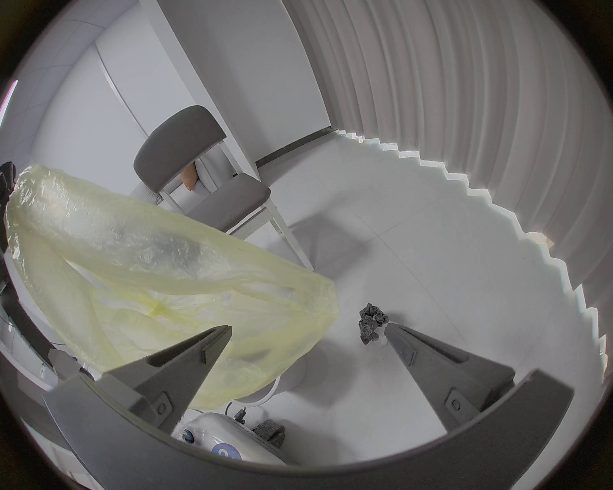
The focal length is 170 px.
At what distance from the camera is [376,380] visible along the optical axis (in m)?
0.413

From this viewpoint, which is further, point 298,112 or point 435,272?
point 298,112

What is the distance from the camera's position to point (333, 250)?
790 mm

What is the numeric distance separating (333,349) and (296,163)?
1.657 metres

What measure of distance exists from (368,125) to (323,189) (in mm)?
853

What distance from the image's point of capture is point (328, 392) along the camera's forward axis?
0.436 metres

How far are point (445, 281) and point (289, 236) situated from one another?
2.032 feet

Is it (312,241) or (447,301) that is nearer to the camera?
(447,301)

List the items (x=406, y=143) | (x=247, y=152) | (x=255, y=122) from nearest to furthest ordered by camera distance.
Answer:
(x=406, y=143) < (x=255, y=122) < (x=247, y=152)

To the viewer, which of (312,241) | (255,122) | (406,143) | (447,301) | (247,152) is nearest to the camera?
(447,301)

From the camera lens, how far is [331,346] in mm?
534

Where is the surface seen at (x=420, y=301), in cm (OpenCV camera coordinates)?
(41.5, 20.3, 50.9)

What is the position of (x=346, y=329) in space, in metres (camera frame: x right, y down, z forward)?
(0.147, 0.304, 0.554)

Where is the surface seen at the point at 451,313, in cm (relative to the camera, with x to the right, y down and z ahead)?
(50.7, 23.7, 43.7)

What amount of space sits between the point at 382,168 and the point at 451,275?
0.876 meters

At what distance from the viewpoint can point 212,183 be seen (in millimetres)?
1209

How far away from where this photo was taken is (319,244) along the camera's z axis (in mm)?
843

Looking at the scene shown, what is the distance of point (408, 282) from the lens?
569 millimetres

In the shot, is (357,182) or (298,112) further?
(298,112)

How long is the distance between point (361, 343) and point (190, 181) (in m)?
1.523

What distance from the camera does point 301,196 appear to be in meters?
1.177

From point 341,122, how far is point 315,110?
351mm

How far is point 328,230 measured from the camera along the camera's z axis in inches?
34.74
